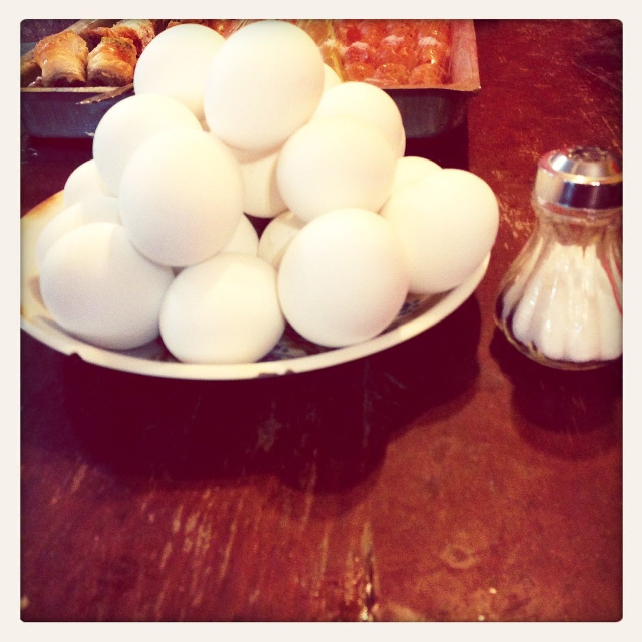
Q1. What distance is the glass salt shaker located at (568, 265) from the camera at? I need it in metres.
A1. 0.340 metres

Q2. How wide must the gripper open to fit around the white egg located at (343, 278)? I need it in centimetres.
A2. 4.4 centimetres

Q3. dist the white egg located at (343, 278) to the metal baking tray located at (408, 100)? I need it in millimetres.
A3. 215 millimetres

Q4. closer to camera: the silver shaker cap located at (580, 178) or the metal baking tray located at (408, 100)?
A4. The silver shaker cap

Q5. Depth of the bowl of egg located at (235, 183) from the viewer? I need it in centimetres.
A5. 33.0 centimetres

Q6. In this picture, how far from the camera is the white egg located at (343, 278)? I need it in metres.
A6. 0.313 metres

